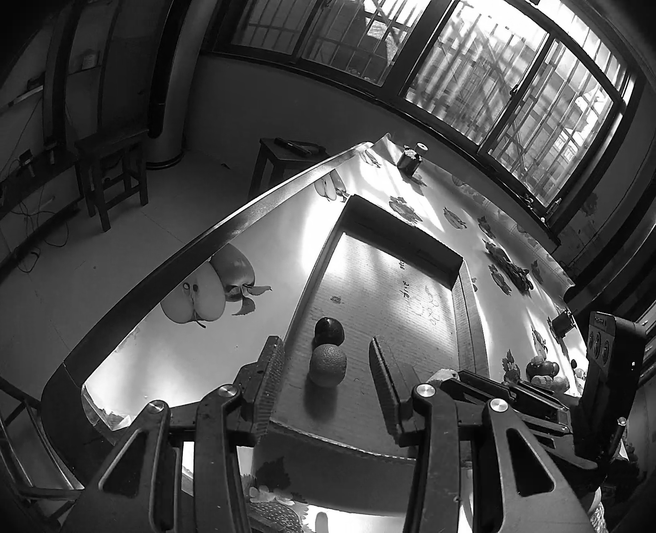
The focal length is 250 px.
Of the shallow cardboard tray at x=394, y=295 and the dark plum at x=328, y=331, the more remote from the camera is the shallow cardboard tray.
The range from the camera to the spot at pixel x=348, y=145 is 50.9 inches.
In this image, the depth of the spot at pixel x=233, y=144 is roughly 59.4 inches.
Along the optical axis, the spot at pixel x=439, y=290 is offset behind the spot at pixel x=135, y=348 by 8.0 inches.
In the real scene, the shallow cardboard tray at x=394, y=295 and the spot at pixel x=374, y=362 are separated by 7.6 inches, point to point.
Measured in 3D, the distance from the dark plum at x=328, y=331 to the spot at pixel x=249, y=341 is 2.6 inches.
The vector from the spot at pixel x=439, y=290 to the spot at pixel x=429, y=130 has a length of 45.5 inches.
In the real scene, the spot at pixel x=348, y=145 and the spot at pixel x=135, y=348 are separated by 56.1 inches, point to point.
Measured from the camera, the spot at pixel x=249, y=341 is 7.5 inches away.
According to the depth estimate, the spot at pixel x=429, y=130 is 43.0 inches from the camera.
